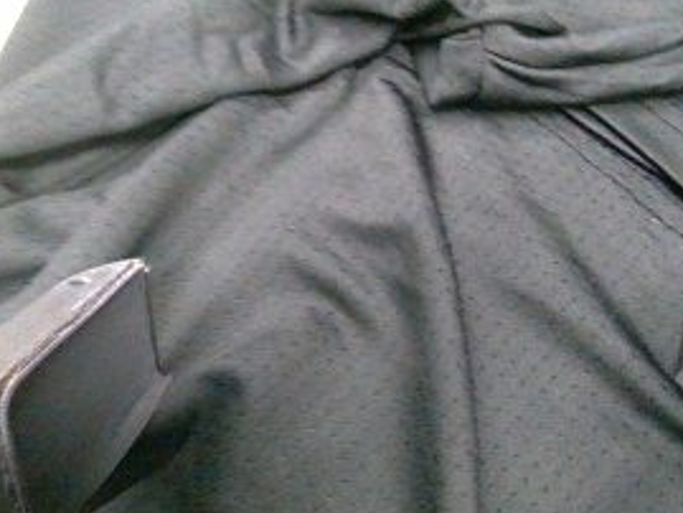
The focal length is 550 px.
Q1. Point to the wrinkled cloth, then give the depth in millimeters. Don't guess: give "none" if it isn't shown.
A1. x=437, y=151, 112 millimeters

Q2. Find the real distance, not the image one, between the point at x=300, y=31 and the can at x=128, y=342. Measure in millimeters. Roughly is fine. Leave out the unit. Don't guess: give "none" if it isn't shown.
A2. none

